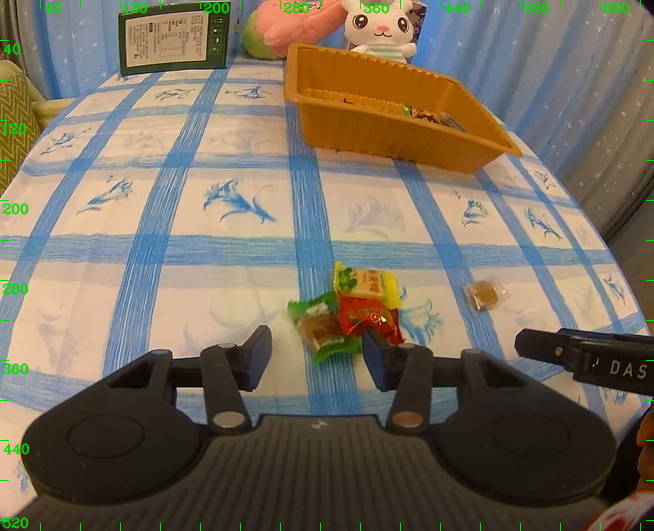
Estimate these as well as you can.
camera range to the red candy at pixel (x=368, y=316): 171 millimetres.
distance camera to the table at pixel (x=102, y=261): 180 millimetres.
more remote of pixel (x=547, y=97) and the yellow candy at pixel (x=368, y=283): Pixel (x=547, y=97).
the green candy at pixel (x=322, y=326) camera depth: 167 millimetres.
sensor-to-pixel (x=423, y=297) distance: 211 millimetres.
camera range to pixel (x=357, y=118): 266 millimetres.
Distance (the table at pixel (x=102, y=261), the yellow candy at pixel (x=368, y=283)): 189 millimetres.
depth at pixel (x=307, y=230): 232 millimetres.
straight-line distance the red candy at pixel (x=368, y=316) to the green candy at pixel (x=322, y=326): 27 millimetres.
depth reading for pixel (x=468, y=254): 249 millimetres.
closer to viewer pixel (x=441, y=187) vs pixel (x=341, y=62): Pixel (x=441, y=187).
